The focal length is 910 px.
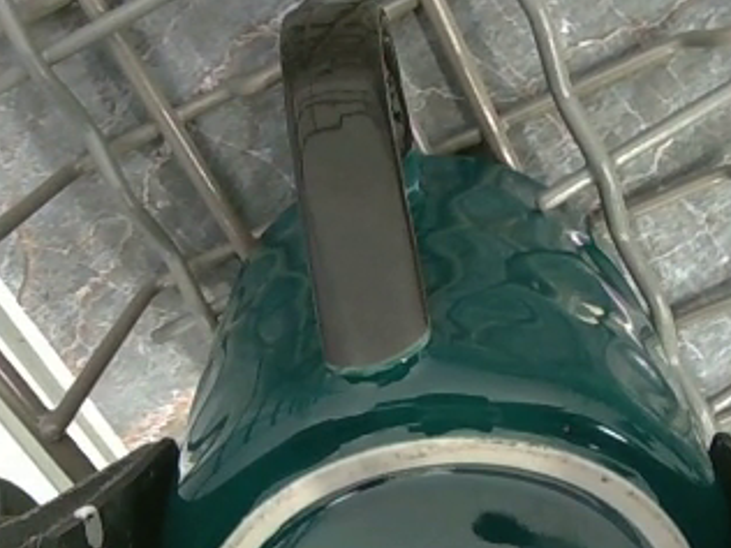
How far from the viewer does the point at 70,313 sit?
0.209 metres

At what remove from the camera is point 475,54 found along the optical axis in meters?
0.180

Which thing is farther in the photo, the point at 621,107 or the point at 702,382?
the point at 702,382

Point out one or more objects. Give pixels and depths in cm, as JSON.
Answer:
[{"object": "dark green mug", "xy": [447, 482], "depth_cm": 10.5}]

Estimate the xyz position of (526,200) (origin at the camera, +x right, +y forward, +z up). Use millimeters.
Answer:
(29, 163, 13)

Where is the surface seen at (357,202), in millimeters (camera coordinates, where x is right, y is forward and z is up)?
(-1, 117, 9)

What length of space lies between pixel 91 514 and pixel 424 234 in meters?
0.063

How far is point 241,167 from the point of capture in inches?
7.57

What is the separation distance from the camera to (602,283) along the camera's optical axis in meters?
0.142

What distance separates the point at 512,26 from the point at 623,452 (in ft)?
0.333

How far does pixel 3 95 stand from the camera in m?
0.190

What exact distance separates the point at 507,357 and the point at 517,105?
0.085 meters

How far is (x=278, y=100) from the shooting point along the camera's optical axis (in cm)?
18.6

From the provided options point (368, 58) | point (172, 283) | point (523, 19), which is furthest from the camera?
point (172, 283)

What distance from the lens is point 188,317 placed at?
0.680ft

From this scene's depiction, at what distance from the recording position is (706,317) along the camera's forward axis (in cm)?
19.8

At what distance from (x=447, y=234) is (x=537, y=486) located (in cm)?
4.9

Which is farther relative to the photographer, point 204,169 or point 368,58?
point 204,169
